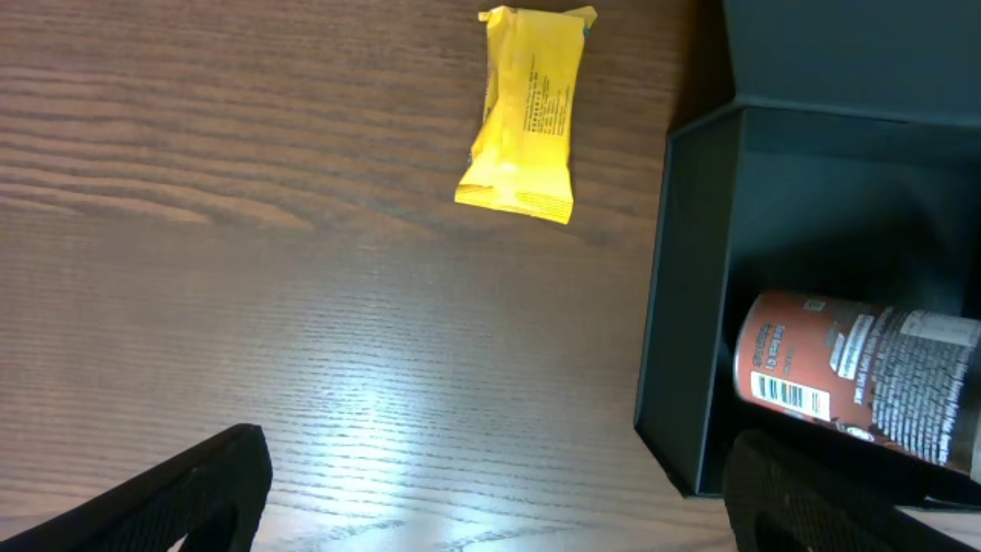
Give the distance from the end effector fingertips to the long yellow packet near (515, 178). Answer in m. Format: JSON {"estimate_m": 0.195}
